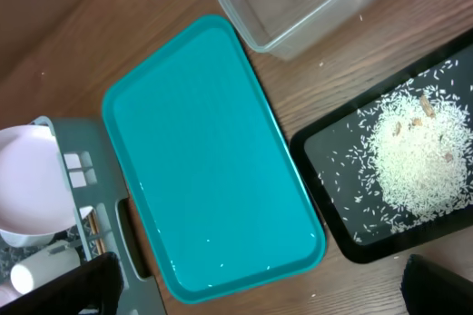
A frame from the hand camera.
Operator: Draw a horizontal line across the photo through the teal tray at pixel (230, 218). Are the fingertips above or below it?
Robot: below
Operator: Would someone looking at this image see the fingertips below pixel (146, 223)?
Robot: yes
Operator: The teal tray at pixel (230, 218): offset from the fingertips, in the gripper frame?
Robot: 5.1 cm left, 21.0 cm down, 32.2 cm forward
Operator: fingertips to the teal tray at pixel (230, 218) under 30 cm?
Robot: no
